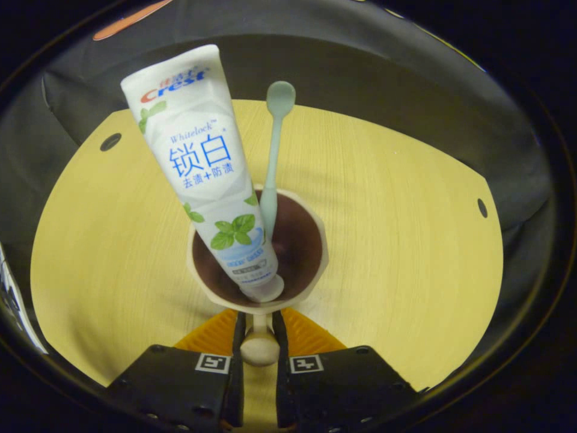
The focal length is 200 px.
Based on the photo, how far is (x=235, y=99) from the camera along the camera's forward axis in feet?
0.97

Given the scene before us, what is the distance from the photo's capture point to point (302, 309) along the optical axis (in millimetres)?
162

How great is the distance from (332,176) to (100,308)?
1.092ft

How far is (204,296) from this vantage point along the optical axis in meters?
0.15

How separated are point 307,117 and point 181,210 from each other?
9.71 inches

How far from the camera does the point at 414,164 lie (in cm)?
27.4

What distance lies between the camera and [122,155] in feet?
0.70

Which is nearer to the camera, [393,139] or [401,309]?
[401,309]

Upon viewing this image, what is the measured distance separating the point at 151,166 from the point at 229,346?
9.96 inches

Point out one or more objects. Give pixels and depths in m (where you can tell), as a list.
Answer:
- counter (394, 240): 0.206 m
- cup (302, 250)
- toothpaste (204, 163)

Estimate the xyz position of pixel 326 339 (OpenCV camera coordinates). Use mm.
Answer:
(23, 71, 84)

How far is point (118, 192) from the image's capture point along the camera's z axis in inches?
7.35

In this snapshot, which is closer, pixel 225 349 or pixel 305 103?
pixel 225 349

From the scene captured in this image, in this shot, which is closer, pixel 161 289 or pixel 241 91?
pixel 161 289

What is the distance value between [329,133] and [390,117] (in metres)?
0.15

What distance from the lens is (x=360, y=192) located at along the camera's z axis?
228 millimetres

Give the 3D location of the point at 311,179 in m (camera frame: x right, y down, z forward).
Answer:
(0.028, -0.049, 0.227)

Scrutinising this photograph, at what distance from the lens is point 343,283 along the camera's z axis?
177mm
